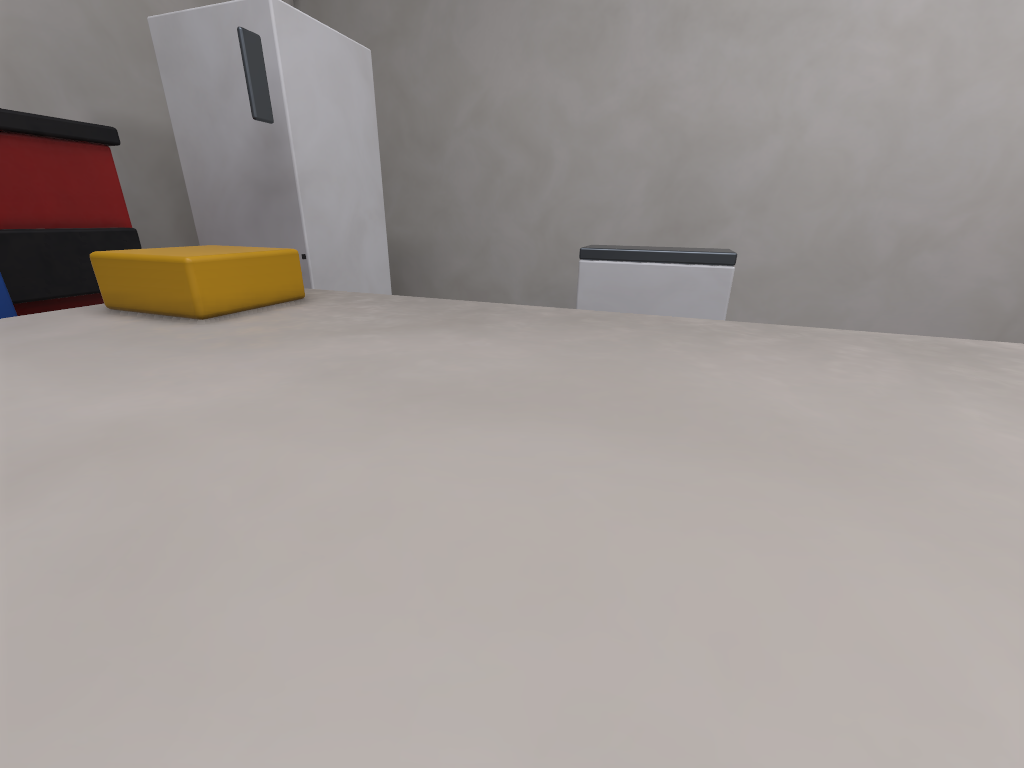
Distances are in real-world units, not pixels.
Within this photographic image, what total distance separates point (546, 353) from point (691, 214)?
2332 mm

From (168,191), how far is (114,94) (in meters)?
0.425

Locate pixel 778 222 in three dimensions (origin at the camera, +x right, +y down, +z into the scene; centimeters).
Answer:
(143.1, -86.7, 234.7)

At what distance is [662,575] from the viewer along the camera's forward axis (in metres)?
0.213

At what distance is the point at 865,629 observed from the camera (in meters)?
0.186

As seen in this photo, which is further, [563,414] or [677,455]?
[563,414]

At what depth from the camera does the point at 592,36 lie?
2.349m

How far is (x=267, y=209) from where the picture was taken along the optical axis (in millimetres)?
1735

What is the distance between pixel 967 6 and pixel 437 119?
8.468ft

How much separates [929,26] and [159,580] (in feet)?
10.253

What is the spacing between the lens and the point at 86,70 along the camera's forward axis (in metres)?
1.911

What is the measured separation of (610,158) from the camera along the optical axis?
8.244ft

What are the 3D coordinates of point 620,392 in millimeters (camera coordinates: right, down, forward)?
(108, 8, 436)

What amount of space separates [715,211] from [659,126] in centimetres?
55.4

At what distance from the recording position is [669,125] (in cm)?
236.6

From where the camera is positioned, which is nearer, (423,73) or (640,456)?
(640,456)

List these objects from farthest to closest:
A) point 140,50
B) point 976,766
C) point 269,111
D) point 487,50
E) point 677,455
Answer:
1. point 487,50
2. point 140,50
3. point 269,111
4. point 677,455
5. point 976,766

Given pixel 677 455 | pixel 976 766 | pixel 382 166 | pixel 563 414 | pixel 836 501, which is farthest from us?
pixel 382 166

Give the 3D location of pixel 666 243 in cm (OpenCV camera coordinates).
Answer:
(90.6, -82.4, 256.2)

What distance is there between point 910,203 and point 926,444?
260.1 cm

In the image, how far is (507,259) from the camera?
2914mm

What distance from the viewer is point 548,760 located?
0.139 metres

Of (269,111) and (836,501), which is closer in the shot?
(836,501)
